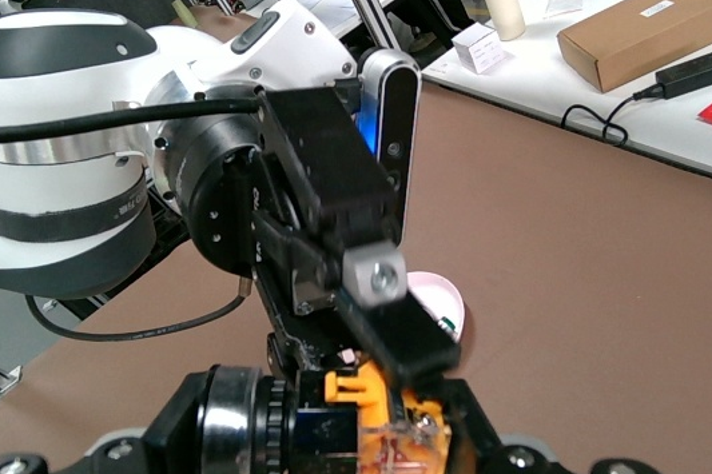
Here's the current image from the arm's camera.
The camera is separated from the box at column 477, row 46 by 112.8 cm.
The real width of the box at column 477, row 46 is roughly 9.5 cm.
